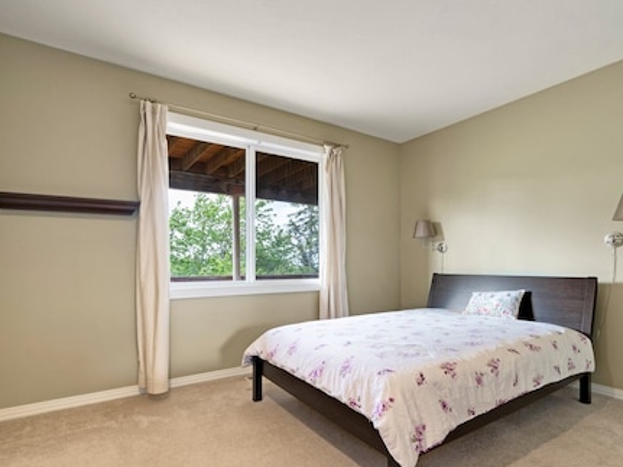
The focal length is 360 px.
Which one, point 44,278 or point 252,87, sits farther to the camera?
point 252,87

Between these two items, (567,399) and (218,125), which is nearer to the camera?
(567,399)

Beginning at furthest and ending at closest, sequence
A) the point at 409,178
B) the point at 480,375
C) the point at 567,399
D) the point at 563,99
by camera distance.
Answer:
the point at 409,178, the point at 563,99, the point at 567,399, the point at 480,375

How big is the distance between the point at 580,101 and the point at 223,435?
4036mm

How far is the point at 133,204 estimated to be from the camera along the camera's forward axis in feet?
10.3

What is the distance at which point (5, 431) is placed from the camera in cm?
251

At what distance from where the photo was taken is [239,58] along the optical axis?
3.14 m

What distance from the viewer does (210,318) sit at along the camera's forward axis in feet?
11.6

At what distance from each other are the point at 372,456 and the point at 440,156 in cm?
359

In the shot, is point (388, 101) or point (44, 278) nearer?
point (44, 278)

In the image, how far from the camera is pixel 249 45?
2958 mm

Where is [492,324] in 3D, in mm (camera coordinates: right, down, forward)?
(1490, 752, 2805)

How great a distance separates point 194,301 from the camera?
3476 mm

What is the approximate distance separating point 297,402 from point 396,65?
2.96 metres

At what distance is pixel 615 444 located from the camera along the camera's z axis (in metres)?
2.05

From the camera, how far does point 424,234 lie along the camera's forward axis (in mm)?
4304

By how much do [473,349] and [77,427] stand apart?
2737 mm

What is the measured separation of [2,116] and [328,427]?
10.7ft

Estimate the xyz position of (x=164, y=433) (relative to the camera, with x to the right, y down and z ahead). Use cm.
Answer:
(-99, 136, 243)

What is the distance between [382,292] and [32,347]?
3644 millimetres

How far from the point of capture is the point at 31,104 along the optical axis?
2975 mm

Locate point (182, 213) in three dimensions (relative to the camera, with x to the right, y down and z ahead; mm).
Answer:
(-1212, -176, 3589)

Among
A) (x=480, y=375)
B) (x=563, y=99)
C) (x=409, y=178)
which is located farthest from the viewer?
(x=409, y=178)
